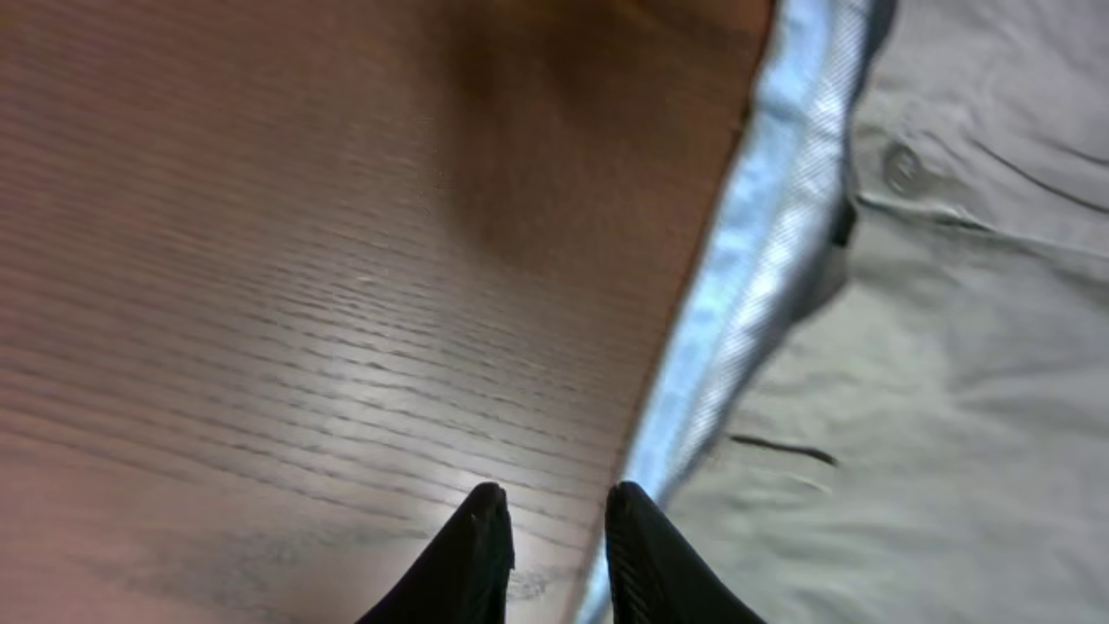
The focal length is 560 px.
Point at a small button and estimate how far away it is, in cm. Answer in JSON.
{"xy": [903, 170], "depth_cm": 19.1}
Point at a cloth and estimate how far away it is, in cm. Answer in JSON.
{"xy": [933, 522], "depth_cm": 23.2}
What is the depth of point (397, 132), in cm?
16.7
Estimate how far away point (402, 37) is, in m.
0.161
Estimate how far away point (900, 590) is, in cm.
23.8
